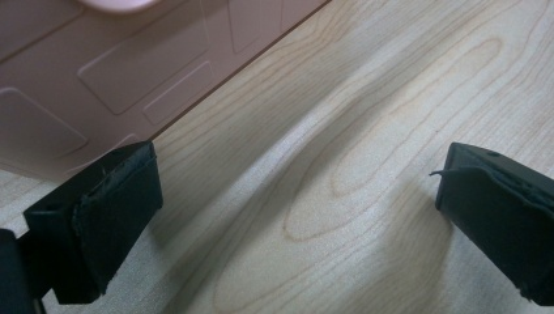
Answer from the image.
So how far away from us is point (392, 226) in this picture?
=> 9.2 centimeters
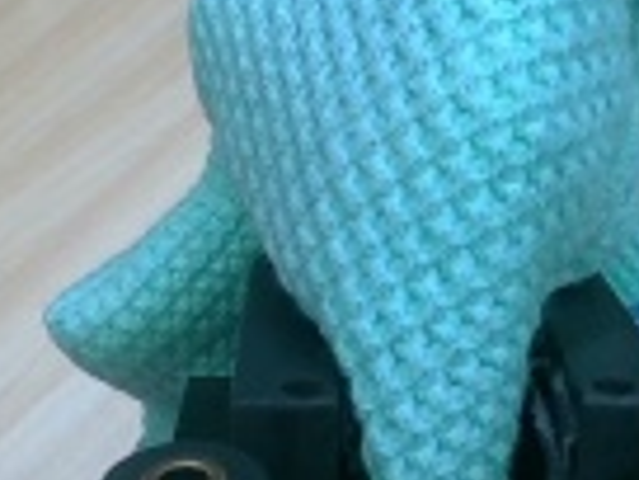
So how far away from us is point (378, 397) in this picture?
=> 8.7 centimeters
